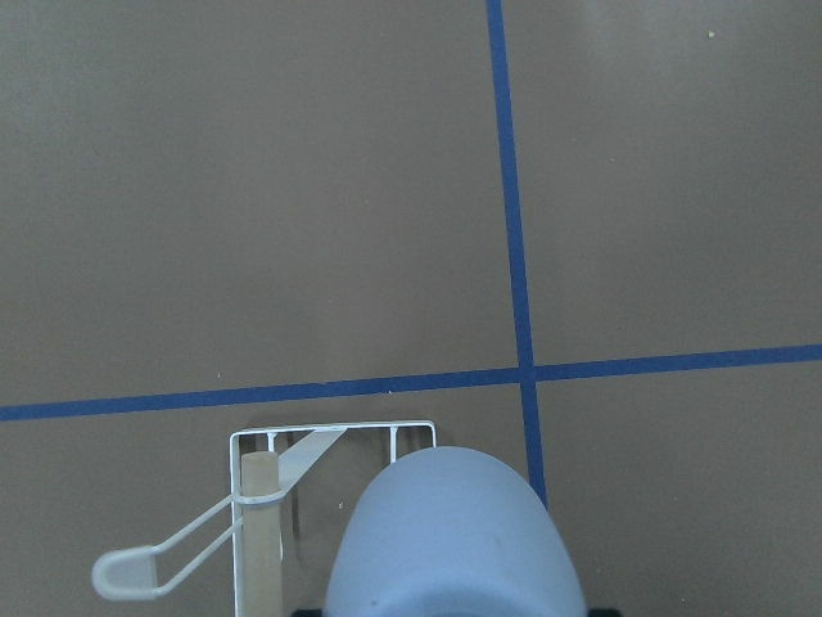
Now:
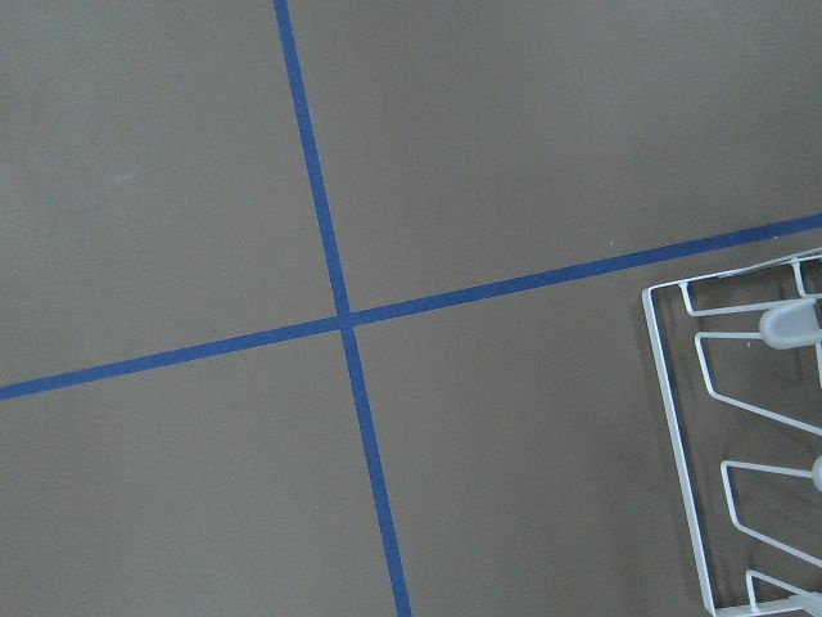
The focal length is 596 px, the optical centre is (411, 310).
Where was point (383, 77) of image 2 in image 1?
[17, 161]
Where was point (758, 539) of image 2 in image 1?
out of view
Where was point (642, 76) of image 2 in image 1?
[283, 197]
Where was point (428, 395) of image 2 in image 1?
[8, 508]
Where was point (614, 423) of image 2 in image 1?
[190, 568]
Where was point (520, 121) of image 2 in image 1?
[148, 228]
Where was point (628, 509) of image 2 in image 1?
out of view
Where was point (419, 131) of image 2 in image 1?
[44, 224]
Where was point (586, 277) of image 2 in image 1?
[187, 407]
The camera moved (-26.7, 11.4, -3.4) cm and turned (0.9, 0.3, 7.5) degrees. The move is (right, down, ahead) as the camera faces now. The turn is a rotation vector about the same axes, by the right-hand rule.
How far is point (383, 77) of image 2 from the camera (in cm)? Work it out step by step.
In image 1: (17, 161)
Lens distortion: small
Without the rotation = (17, 161) rotated by (-0.9, -0.3, -7.5) degrees = (-2, 223)
Shift in x = -2 - 383 = -385 px
Pixels from centre = -2 - 411 = -413 px
Depth = (focal length × move right - pixels from centre × move ahead) / shift = (596 × (-26.7) - (-413) × (-3.4)) / (-385) = (-15913.2 - 1404.2) / (-385) = -17317.4 / (-385) = 45.0 cm
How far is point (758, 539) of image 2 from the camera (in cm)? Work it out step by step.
In image 1: out of view, so can't triangulate
Depth by eye ≈ 40.9 cm
